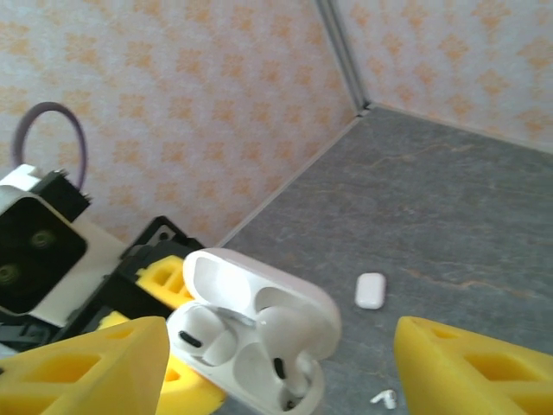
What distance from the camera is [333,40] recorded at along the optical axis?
81.1cm

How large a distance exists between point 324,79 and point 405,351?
85.2 centimetres

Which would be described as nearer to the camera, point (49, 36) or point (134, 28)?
point (49, 36)

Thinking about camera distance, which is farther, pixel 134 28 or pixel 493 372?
pixel 134 28

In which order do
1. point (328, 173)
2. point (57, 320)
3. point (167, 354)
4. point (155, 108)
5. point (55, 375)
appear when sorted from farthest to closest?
point (328, 173) → point (155, 108) → point (57, 320) → point (167, 354) → point (55, 375)

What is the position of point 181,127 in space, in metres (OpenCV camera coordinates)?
(-0.209, -0.164, 0.718)

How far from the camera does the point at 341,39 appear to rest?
0.805 meters

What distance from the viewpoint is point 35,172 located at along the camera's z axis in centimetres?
16.8

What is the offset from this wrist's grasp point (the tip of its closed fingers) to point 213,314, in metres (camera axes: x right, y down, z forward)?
(-0.023, 0.002, 0.020)

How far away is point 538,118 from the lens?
0.564 m

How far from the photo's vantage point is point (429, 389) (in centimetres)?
7.3

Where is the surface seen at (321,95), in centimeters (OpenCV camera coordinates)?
(10.8, -28.2, 87.1)

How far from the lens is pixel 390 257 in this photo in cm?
57.8

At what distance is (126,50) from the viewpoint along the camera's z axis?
607 millimetres

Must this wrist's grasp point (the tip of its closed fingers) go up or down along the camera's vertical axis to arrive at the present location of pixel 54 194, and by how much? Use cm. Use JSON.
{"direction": "up", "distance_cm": 4.0}

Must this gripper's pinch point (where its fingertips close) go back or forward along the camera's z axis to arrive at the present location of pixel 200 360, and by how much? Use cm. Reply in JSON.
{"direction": "forward", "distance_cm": 1.9}

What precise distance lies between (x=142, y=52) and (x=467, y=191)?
0.641m

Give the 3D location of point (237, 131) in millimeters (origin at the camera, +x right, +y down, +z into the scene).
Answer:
(-100, -170, 789)

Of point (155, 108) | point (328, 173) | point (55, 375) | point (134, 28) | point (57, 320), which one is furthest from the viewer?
point (328, 173)

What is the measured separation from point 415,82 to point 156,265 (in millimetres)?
740

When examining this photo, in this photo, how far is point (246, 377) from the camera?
0.109 metres

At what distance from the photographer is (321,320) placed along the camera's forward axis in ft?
0.328

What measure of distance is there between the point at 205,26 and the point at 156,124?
21.7 centimetres

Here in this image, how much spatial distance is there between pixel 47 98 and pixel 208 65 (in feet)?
0.976

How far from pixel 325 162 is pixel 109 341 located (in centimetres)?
77.1

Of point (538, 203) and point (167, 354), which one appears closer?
point (167, 354)

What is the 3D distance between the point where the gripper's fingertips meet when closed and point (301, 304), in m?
0.012
